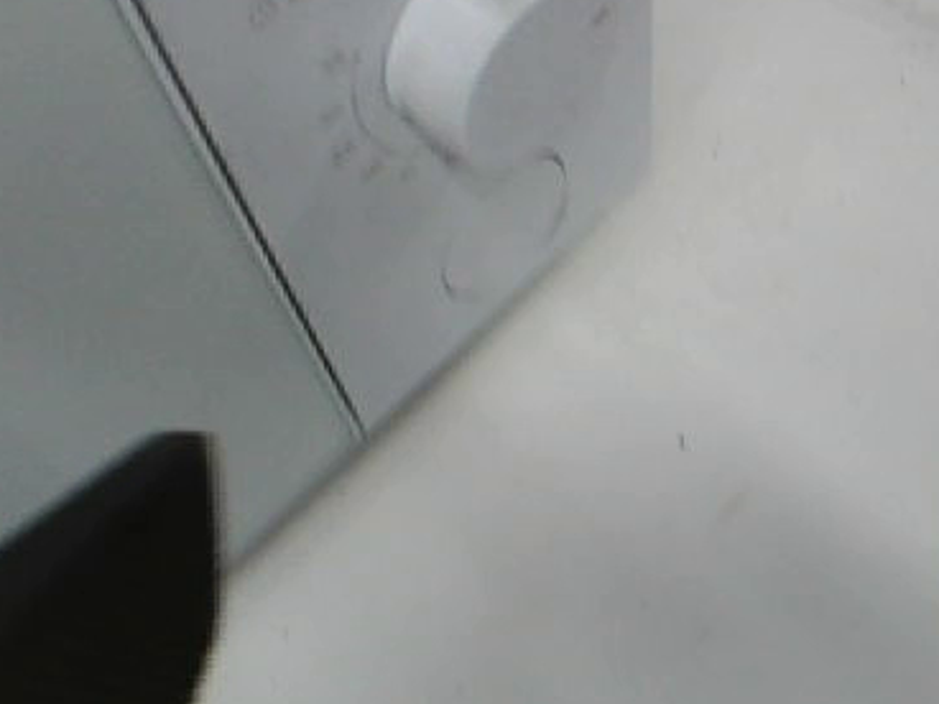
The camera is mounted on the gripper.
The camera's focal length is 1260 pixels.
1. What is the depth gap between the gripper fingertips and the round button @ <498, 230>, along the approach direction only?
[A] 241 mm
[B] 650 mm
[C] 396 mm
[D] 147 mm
[D]
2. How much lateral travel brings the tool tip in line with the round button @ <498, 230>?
17 mm to the left
